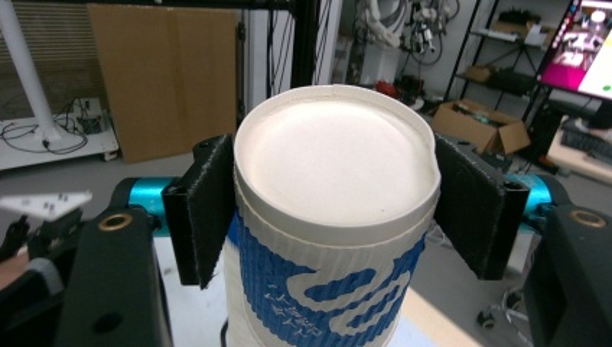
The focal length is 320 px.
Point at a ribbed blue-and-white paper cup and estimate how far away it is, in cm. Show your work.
Pixel: (337, 175)
Opposite edges: (237, 216), (430, 216)
Apparent size = 430 - 237 = 193 px
True size ≈ 5.3 cm
Distance = focal length · true size / apparent size = 320 · 5.3 / 193 = 8.8 cm
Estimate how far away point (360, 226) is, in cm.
7.5
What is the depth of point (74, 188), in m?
1.694
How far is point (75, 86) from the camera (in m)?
2.199
